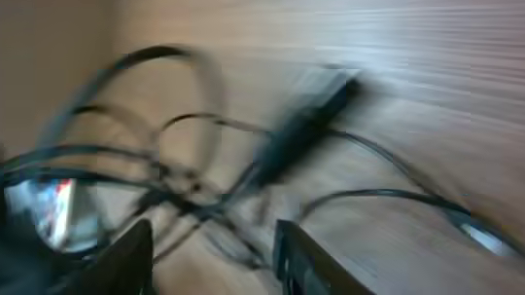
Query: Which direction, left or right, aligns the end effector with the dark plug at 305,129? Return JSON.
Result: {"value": "right"}
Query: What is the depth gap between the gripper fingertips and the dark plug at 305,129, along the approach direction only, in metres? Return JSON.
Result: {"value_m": 0.146}
